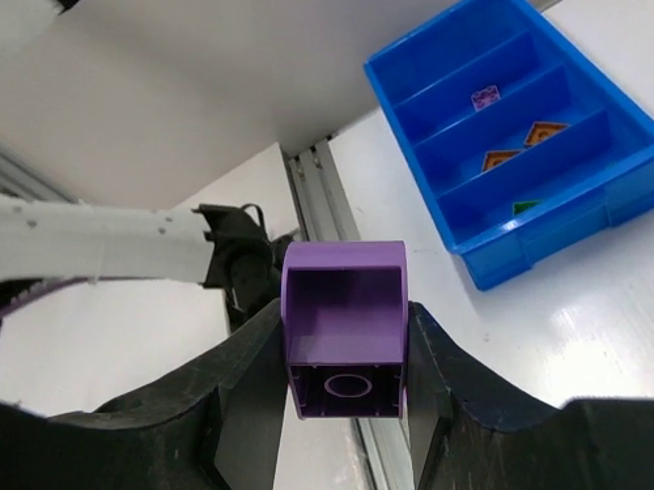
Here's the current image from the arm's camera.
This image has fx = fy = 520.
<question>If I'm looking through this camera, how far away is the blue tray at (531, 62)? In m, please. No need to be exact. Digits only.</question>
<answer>0.61</answer>
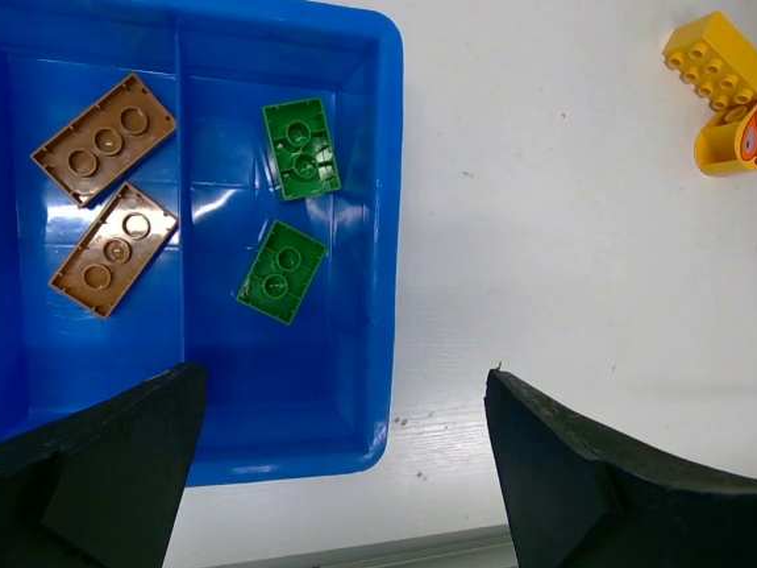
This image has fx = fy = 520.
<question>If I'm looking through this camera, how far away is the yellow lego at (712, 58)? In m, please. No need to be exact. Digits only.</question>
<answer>0.33</answer>
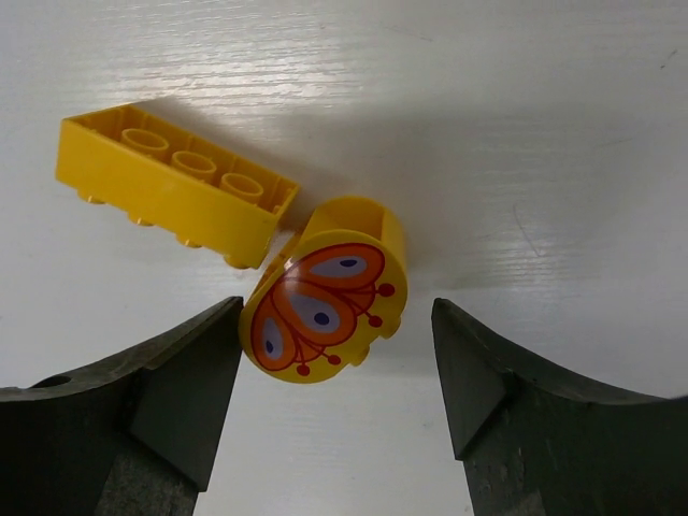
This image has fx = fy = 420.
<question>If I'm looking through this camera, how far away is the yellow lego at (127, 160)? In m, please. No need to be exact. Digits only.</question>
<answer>0.11</answer>
